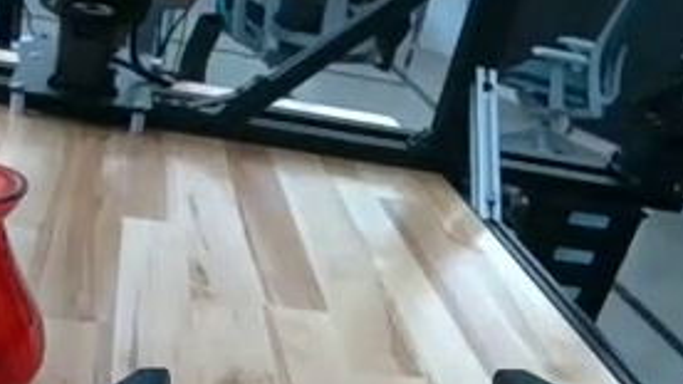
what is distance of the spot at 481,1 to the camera 79.1 cm or so.
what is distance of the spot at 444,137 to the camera 83.2 cm or so.
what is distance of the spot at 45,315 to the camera 42.3 cm or so.
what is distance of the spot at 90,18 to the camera 71.1 cm or so.
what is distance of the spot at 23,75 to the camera 71.9 cm or so.
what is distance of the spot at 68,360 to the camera 39.0 cm or so.
